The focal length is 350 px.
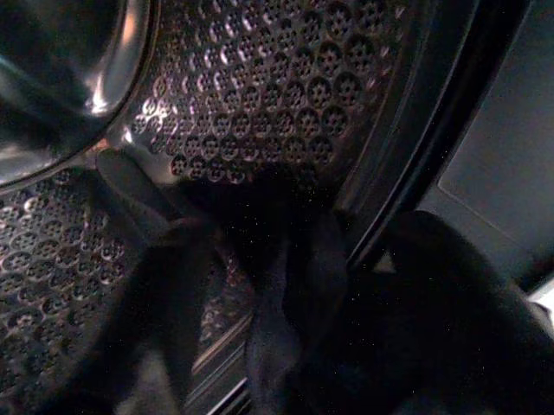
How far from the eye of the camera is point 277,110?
0.312 metres

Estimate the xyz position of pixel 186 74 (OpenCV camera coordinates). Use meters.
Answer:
(-0.108, -0.151, 0.401)

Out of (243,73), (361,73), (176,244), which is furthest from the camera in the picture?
(243,73)

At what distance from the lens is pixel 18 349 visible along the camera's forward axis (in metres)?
0.318

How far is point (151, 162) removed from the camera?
0.420 m

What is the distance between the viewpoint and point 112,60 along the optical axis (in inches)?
17.52

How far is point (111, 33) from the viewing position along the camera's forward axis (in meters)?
0.429

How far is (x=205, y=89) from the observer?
38.1cm

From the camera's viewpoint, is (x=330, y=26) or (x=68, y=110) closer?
(x=330, y=26)

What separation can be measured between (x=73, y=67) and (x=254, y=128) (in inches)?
10.47

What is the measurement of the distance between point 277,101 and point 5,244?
1.104ft

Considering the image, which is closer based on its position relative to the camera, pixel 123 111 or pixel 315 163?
pixel 315 163

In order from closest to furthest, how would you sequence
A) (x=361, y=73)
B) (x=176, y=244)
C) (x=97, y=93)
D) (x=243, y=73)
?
(x=176, y=244)
(x=361, y=73)
(x=243, y=73)
(x=97, y=93)

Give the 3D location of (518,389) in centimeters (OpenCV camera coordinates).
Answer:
(3.6, 2.8, 5.4)

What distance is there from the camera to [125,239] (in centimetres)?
37.9

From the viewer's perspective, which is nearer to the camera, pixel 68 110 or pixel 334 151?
pixel 334 151

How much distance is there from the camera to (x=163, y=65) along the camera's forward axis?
0.434 metres

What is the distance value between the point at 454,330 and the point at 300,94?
0.842 feet

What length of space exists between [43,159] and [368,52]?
1.353 ft

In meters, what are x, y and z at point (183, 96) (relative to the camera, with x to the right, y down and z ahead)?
(-0.112, -0.128, 0.406)

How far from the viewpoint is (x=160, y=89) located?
435 mm

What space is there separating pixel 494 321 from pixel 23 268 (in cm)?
44.2

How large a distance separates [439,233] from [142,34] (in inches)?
18.73
